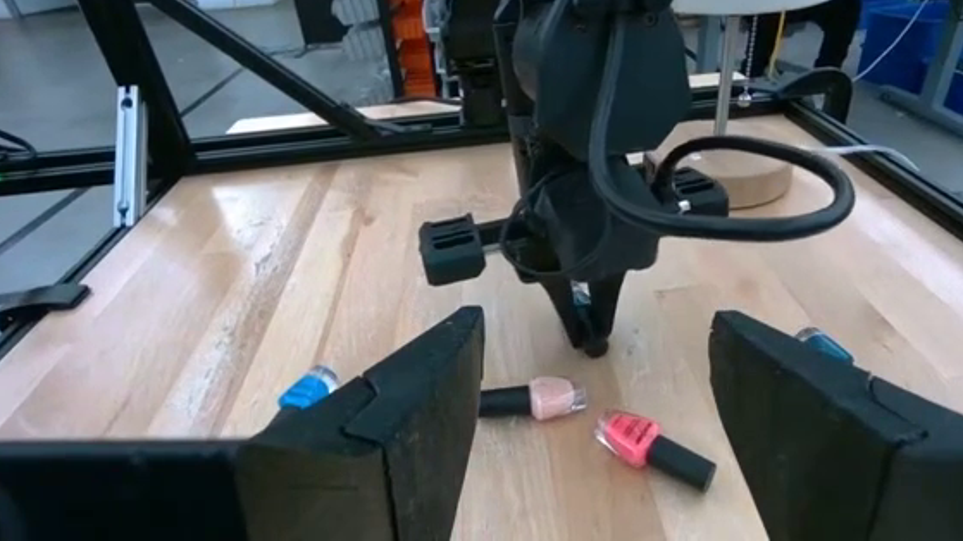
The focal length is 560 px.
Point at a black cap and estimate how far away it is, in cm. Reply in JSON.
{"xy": [670, 457], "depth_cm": 27.5}
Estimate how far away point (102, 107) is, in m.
3.125
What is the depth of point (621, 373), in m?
0.341
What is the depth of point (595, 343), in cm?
35.1
